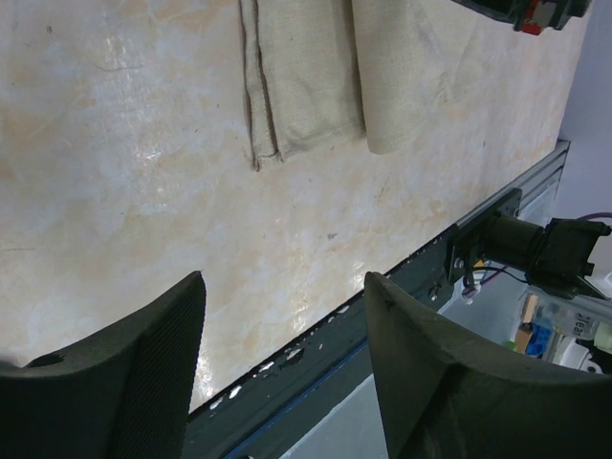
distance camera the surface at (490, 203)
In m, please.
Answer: Around 0.561 metres
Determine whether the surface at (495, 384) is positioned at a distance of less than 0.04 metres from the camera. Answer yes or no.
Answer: No
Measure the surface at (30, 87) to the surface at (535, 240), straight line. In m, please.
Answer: Around 0.530 metres
